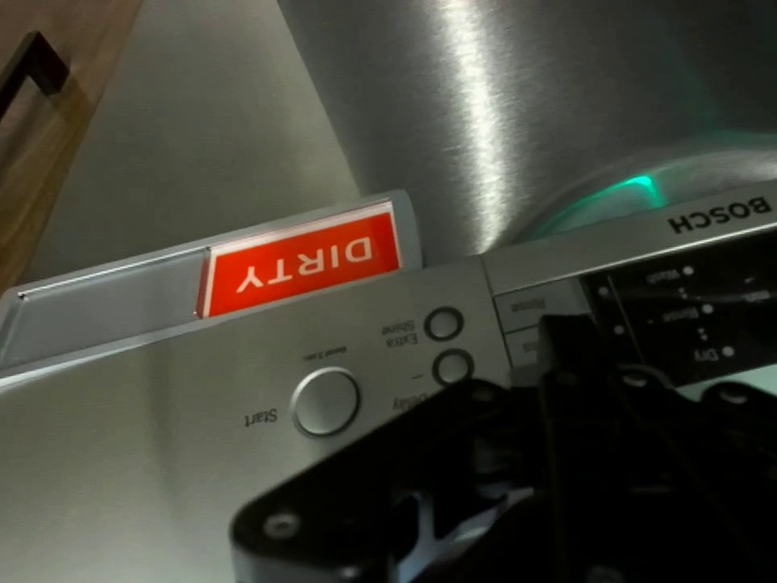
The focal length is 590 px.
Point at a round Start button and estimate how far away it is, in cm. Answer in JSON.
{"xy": [327, 402], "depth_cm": 18.8}
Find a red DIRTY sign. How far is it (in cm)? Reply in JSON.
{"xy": [303, 263], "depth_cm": 23.7}
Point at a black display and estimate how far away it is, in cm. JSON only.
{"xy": [776, 284], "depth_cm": 18.7}
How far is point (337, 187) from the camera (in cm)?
27.3
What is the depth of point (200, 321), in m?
0.221
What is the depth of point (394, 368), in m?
0.191
